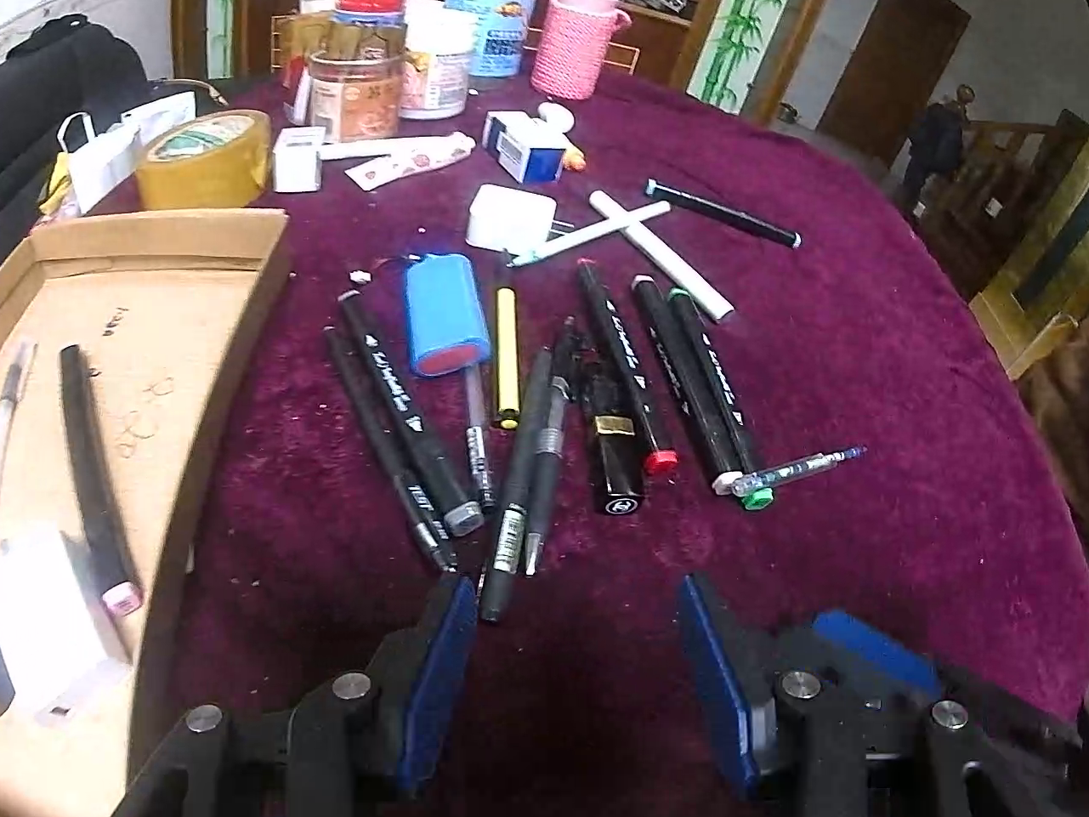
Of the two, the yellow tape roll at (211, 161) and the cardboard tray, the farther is the yellow tape roll.
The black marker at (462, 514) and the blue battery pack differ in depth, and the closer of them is the black marker.
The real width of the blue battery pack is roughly three centimetres.
